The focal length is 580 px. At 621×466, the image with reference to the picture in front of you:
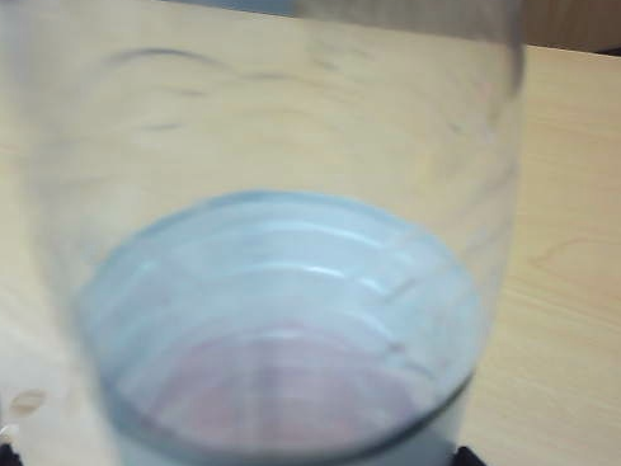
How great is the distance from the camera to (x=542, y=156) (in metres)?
0.413

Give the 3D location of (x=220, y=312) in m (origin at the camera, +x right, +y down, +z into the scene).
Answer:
(-0.042, 0.037, 0.266)

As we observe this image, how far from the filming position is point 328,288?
0.284 m

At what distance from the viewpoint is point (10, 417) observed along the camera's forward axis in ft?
0.725

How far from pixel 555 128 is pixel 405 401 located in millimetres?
306

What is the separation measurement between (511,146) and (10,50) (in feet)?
1.650

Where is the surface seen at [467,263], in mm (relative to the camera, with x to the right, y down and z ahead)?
(83, 16, 307)

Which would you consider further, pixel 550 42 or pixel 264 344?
pixel 550 42

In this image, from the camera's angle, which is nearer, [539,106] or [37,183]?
[37,183]

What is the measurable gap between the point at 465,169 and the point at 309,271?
0.514 feet

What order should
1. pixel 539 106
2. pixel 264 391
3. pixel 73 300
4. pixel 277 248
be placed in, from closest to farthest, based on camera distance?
pixel 264 391
pixel 73 300
pixel 277 248
pixel 539 106

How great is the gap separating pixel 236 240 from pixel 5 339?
12.1 cm

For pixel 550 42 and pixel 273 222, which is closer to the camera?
pixel 273 222

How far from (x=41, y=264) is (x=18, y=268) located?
11 mm

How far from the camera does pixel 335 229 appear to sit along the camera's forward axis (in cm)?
32.4

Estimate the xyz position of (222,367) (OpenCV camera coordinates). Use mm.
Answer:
(-36, 56, 238)

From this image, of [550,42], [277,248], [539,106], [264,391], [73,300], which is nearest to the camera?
[264,391]

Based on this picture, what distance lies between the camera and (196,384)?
23.0cm

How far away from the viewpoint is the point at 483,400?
0.233 m

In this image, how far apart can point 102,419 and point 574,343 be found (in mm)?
203

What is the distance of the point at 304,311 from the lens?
27.0cm

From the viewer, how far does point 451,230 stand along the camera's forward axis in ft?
1.089

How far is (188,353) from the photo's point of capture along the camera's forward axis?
0.243 meters
